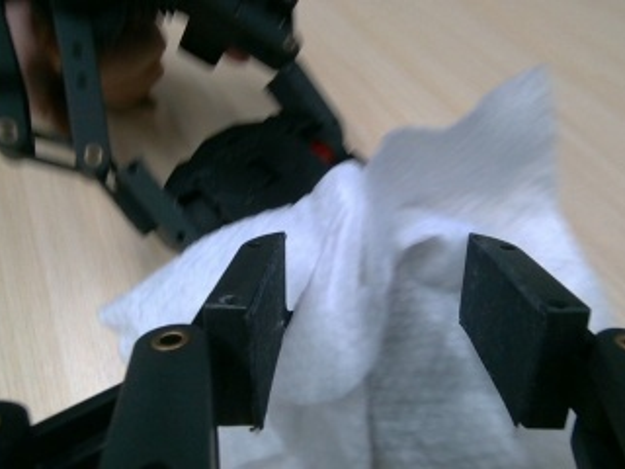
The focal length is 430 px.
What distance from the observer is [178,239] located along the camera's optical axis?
5.79 inches

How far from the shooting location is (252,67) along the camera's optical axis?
0.260 meters

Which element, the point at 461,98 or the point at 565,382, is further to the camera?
the point at 461,98

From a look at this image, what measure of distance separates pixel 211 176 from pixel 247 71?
12.3 cm

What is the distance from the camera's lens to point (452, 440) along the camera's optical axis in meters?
0.105

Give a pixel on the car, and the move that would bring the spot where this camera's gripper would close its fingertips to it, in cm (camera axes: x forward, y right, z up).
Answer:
[252,170], offset (5.2, -3.7, 3.1)

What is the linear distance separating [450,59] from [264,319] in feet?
0.803

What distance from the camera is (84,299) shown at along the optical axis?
0.555ft

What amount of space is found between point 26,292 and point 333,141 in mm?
135

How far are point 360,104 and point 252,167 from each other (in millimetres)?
100

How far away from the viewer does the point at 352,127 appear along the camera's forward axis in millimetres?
226

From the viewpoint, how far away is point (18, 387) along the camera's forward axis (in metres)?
0.150

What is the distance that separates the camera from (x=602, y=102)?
23.6 centimetres

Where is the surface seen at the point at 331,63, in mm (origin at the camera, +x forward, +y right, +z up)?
(262, 12, 106)

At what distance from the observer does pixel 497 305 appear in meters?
0.080

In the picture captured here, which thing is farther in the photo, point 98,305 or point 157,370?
point 98,305

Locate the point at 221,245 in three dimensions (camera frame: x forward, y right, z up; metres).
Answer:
(0.147, -0.031, -0.004)

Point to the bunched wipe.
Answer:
(426, 243)

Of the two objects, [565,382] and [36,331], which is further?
[36,331]
